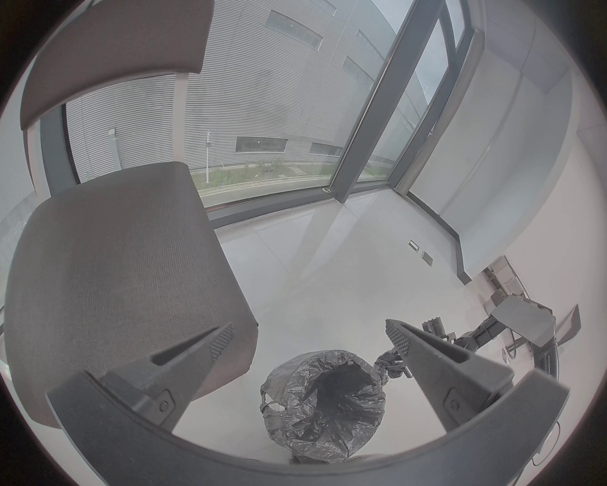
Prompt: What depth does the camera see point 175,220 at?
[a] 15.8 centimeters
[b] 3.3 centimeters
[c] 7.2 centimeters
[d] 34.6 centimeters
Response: [a]

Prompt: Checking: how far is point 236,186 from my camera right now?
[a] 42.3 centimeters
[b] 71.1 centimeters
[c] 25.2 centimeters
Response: [b]

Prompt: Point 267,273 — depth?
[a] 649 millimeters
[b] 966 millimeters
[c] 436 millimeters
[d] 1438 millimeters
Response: [a]

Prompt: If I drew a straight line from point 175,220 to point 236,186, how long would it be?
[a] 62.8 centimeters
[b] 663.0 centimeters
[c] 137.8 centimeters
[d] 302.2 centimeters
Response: [a]

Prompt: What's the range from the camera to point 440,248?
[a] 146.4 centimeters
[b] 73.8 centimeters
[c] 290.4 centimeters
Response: [a]

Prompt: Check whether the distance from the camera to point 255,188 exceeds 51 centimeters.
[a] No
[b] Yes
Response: [b]

